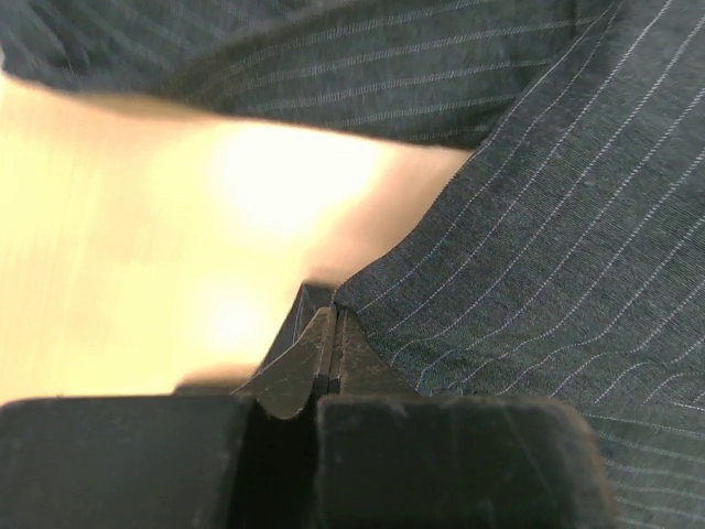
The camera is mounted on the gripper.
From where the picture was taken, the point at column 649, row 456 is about 197 mm away.
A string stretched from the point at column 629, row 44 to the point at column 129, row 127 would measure 210 mm.
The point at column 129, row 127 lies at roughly 199 mm from the camera.
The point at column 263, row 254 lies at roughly 204 mm from the camera.
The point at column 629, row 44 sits 155 mm from the camera.
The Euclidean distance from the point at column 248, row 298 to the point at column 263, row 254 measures 23 mm.
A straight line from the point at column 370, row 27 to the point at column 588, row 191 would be 107 mm long.
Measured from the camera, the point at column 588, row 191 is 161 mm away.
